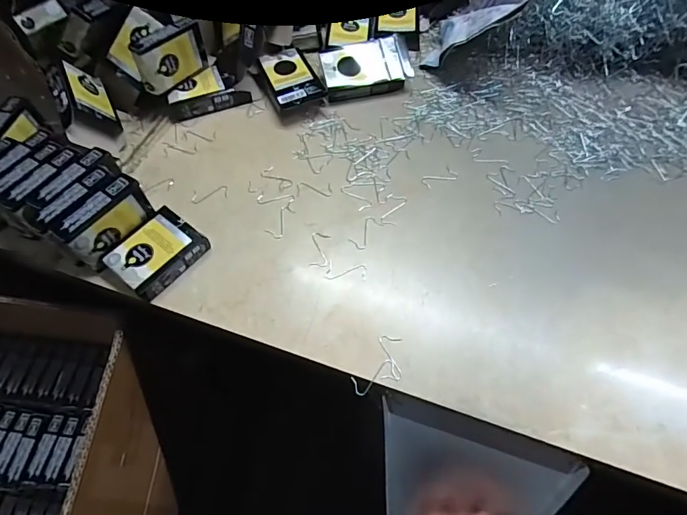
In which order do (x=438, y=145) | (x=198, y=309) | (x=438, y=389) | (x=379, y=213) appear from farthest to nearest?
(x=438, y=145), (x=379, y=213), (x=198, y=309), (x=438, y=389)

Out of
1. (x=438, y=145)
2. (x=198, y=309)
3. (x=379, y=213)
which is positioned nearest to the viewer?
(x=198, y=309)

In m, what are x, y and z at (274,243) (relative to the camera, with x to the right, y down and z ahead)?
(-0.063, -0.013, 0.384)

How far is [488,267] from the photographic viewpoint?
366 mm

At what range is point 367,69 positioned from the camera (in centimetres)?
46.5

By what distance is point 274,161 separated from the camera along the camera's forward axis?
1.417ft

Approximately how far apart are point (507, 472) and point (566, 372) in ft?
0.287

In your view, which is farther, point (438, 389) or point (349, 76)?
point (349, 76)

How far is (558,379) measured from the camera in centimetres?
31.4

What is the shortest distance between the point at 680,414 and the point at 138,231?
0.445 meters

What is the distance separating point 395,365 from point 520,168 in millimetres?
240

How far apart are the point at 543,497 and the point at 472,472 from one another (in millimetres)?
51

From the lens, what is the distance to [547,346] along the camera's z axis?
0.327 meters

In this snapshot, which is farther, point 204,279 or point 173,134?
point 173,134

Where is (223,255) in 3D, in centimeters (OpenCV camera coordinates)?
(-10.7, -0.2, 37.8)

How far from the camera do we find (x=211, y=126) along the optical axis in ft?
1.505

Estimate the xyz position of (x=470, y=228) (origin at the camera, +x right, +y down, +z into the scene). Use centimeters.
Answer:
(11.7, -2.7, 38.7)

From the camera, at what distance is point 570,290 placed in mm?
354

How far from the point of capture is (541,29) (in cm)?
47.7

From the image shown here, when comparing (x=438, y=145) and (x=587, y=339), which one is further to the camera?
(x=438, y=145)

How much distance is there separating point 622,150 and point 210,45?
1.501 ft

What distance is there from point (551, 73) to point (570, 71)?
0.020m

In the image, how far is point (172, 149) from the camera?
0.444 m
